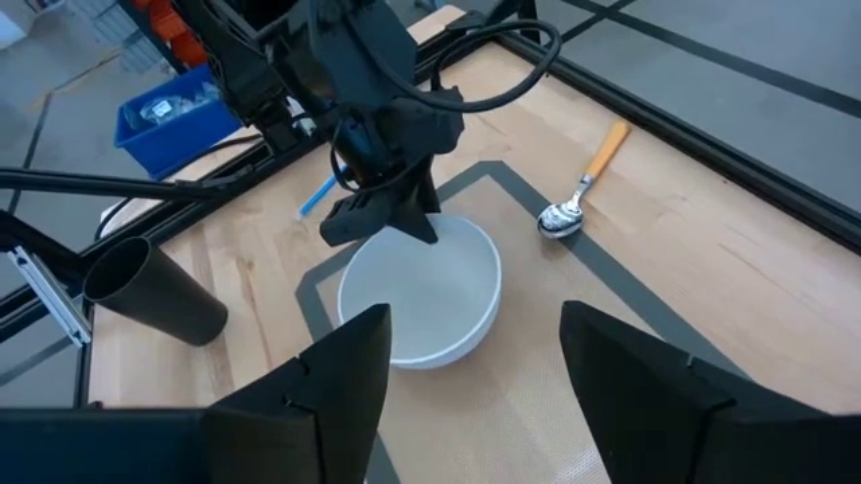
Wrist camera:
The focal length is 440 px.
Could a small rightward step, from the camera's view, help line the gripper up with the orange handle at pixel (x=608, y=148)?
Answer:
yes
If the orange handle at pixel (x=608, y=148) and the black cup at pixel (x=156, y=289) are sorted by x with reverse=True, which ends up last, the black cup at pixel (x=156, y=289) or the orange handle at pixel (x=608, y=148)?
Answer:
the black cup
